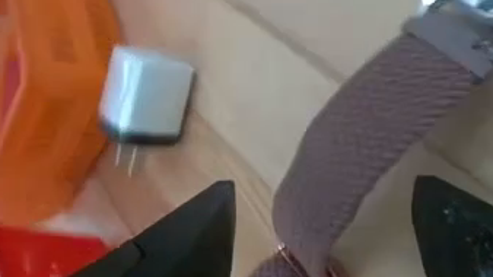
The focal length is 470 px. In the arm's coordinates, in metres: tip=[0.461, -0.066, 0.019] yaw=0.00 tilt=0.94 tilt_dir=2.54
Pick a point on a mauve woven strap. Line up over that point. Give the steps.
Mauve woven strap: at (410, 83)
Where the gripper would land: (349, 200)
Offset right in the image ≈ 0.016 m
Offset up in the image ≈ 0.026 m
Image right, in the arm's axes = (cos(yaw), sin(yaw)) = (cos(0.00), sin(0.00)) = (1.000, 0.000)
Image up, in the arm's axes = (-sin(yaw), cos(yaw)) = (0.000, 1.000)
Move = offset right · image right + offset up · image up = 0.016 · (1.000, 0.000) + 0.026 · (0.000, 1.000) = (0.016, 0.026) m
New position = tip + move = (0.461, -0.066) + (0.016, 0.026) = (0.477, -0.040) m
Length of the move = √(0.016² + 0.026²) = 0.031 m
Lined up already (within 0.02 m)? 0.031 ≥ 0.02, so no
